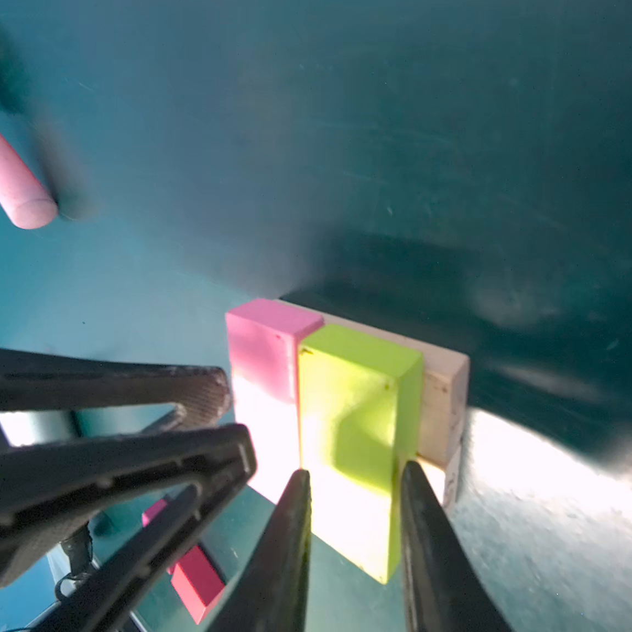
(1) distance camera the lime-green block seen at (359, 374)
I need it in m. Number only.
Solution: 0.088
(2) Not the length, the width: how wide is the lime-green block seen at (359, 374), in m? Number only.
Solution: 0.032
(3) How far do you reckon the pink block seen at (267, 327) is from the lime-green block seen at (359, 374), in m? Number only.
Solution: 0.032
(4) Sanity check: how long is the lime-green block seen at (359, 374) really, in m? Number only.
Solution: 0.061
